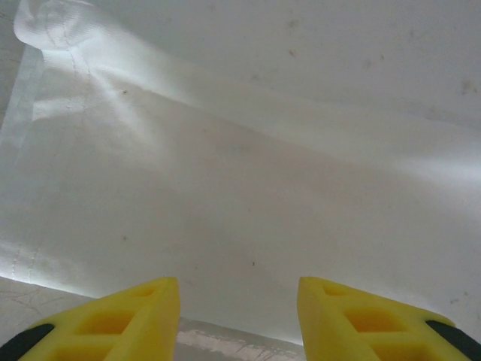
how far left or right do the fingers have to go to be in line with the white cloth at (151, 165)
Answer: 4.0 centimeters to the left
Robot self-check: advance 13 centimeters in gripper direction; still short of the white cloth? (Y/N)
Answer: N
